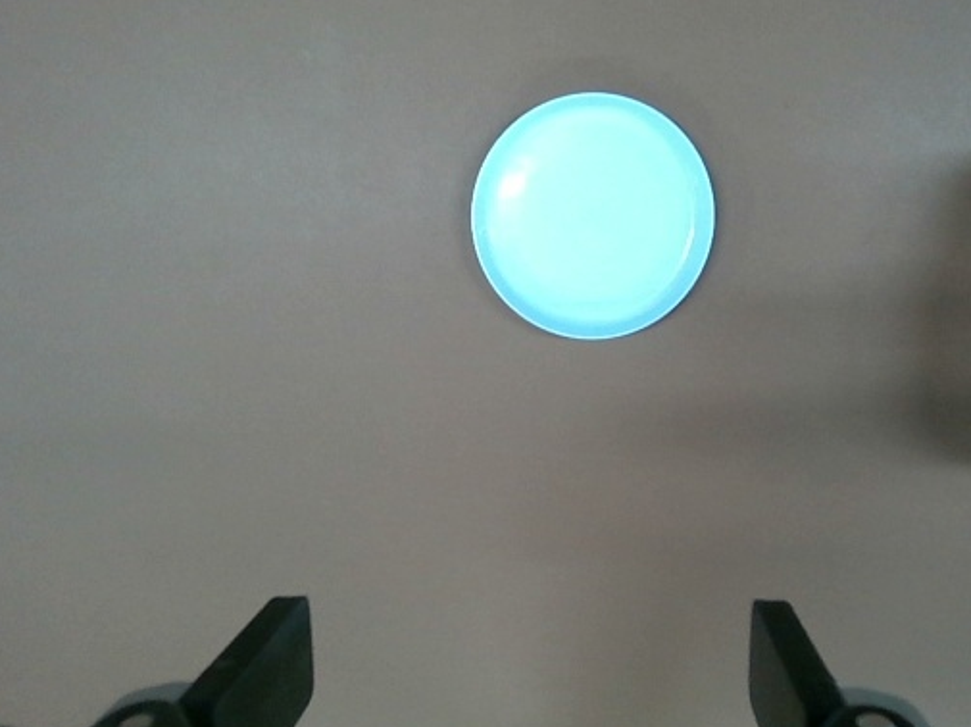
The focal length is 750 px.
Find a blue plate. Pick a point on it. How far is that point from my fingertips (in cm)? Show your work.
Where the fingertips would meet: pixel (530, 642), depth ≈ 16.4 cm
Blue plate: pixel (595, 208), depth ≈ 58.1 cm
Forward = object depth − fingertip depth = 58.1 − 16.4 = 41.7 cm
Right of the fingertips ≈ 2.4 cm
Down from the fingertips ≈ -18.0 cm
Straight-line distance = √(forward² + right² + down²) = √(41.7² + 2.4² + (-18.0)²) = 45.5 cm
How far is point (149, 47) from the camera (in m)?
0.568
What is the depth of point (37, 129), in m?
0.579
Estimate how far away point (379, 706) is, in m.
0.665
